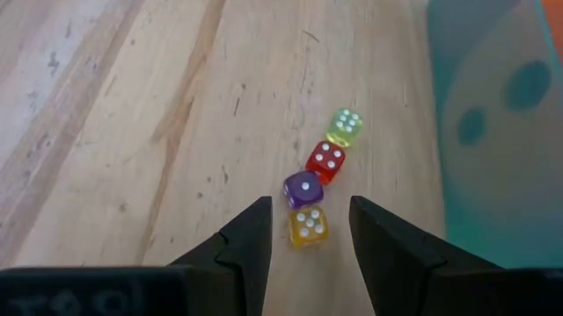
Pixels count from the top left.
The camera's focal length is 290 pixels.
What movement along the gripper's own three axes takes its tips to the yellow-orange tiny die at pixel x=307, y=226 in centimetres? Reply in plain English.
Should be 0.1 centimetres to the left, 1.0 centimetres down and 0.5 centimetres forward.
